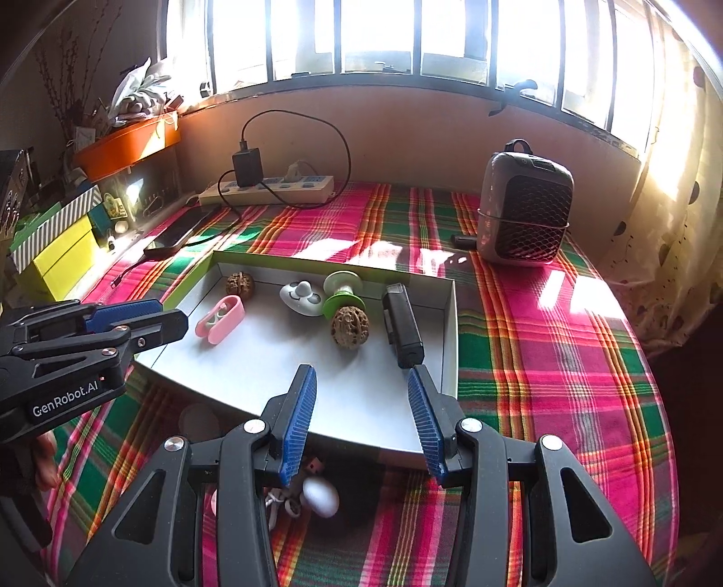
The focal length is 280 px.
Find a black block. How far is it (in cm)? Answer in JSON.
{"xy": [402, 328], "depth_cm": 19.5}
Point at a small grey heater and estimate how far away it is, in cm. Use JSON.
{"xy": [524, 212], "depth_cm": 24.4}
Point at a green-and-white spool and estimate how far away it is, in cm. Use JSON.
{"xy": [342, 291], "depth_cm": 22.4}
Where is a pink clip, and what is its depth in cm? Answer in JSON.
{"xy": [220, 319], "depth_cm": 21.2}
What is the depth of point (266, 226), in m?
0.37
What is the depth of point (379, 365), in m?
0.20
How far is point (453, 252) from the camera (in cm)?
32.1
